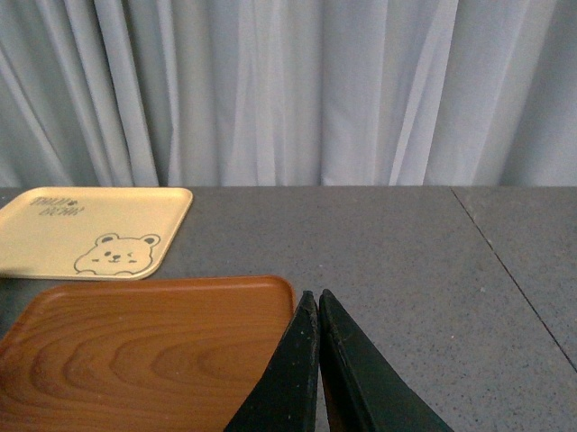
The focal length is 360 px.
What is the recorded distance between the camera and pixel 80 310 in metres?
0.420

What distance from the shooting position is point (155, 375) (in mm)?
349

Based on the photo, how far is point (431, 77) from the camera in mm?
525

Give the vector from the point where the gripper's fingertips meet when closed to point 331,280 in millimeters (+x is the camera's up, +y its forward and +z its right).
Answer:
(-54, 358, 46)

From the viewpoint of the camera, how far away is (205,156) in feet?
2.139

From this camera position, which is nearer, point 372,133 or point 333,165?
point 372,133

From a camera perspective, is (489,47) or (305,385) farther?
(489,47)

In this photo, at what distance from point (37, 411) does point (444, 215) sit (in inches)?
22.68

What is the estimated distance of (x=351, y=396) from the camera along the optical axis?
6.6 centimetres

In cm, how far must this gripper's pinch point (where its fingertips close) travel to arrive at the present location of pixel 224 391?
27.9

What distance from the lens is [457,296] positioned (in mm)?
434

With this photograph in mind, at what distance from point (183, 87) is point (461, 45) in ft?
1.390

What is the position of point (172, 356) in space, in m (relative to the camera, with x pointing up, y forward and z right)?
(-0.140, 0.365, -0.119)

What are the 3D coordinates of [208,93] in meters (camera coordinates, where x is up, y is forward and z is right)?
(0.208, 0.583, -0.130)

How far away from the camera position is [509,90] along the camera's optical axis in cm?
57.0

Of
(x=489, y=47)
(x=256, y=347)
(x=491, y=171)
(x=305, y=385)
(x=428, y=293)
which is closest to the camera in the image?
(x=305, y=385)

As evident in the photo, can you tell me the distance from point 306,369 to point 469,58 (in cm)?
58.5

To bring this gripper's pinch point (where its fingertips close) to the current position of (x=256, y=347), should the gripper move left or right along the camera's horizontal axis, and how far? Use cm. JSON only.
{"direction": "left", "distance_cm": 4.1}

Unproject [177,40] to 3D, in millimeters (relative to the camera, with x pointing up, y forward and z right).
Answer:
(271, 535, -168)

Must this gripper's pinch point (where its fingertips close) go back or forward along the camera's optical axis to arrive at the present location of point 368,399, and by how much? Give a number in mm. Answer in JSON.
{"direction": "back", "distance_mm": 38}

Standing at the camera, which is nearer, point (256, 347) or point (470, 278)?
point (256, 347)

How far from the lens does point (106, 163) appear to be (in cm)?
64.7

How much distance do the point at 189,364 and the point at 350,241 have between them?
278 mm

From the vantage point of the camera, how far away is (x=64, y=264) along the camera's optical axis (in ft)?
1.603

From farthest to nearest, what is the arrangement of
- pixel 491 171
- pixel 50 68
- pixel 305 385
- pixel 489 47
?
pixel 491 171, pixel 50 68, pixel 489 47, pixel 305 385

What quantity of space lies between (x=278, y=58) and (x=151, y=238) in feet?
1.087

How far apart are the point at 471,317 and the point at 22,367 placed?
1.575ft
